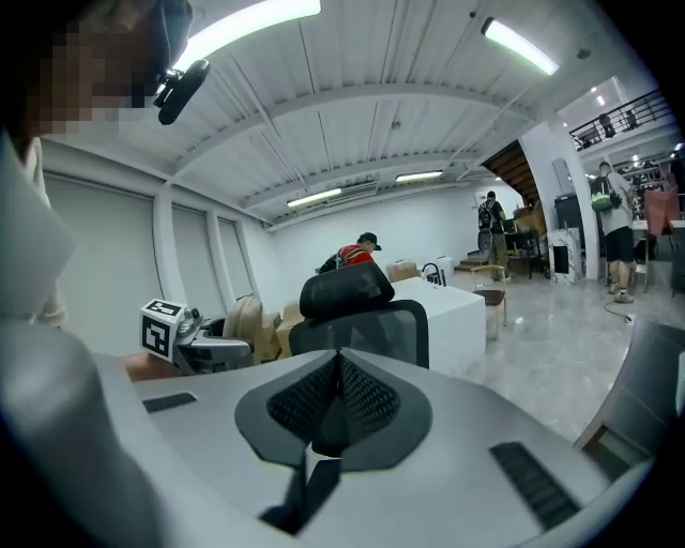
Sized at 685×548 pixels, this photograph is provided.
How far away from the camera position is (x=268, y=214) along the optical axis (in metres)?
3.93

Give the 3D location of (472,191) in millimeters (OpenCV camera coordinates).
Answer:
(4046, -2523, 4050)

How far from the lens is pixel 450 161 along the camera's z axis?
9.157 feet

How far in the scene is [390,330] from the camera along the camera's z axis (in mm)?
549

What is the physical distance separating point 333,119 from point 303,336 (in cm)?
242.4

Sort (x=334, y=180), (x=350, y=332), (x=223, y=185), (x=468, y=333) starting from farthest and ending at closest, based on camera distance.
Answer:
(x=334, y=180) > (x=223, y=185) > (x=468, y=333) > (x=350, y=332)

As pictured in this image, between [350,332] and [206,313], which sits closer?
[350,332]

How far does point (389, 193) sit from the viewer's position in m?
4.03

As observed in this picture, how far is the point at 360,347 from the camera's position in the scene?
0.55 metres

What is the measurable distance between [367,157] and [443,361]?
10.978 ft

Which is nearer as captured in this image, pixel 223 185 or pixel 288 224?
pixel 223 185

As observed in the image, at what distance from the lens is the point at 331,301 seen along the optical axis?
0.61 meters

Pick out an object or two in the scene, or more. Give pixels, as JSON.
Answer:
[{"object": "case", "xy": [245, 318]}]

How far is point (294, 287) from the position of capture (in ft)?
14.76

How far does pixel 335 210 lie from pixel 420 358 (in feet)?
13.52

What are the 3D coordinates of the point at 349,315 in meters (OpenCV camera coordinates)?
(0.018, 0.170, 0.605)

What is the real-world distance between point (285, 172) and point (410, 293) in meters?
2.84

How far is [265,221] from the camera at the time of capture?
391.8cm
